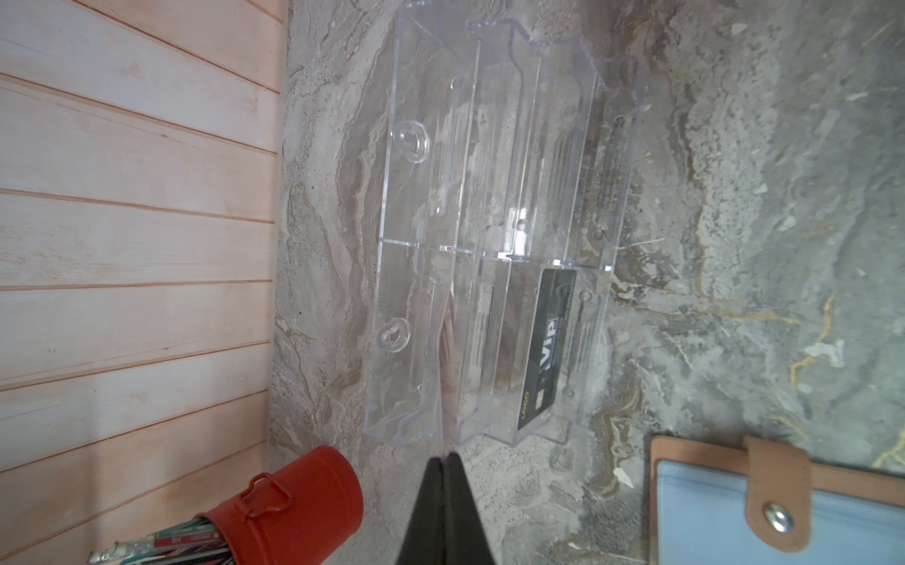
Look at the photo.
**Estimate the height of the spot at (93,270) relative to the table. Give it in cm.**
The spot at (93,270) is 13.4 cm above the table.

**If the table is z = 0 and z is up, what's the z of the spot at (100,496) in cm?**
Relative to the table, the height of the spot at (100,496) is 13.6 cm.

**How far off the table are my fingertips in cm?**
To bring its tips level with the table, the hand must descend 14.1 cm.

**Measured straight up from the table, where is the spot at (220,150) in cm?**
Relative to the table, the height of the spot at (220,150) is 4.1 cm.

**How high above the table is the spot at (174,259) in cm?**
Measured up from the table, the spot at (174,259) is at 7.8 cm.

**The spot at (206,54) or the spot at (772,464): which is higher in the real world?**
The one that's higher is the spot at (206,54).

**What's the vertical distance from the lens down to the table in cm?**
The camera is 22.0 cm above the table.

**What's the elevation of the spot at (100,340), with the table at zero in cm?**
Measured up from the table, the spot at (100,340) is at 13.1 cm.

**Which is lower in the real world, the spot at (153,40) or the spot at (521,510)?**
The one that's lower is the spot at (521,510).

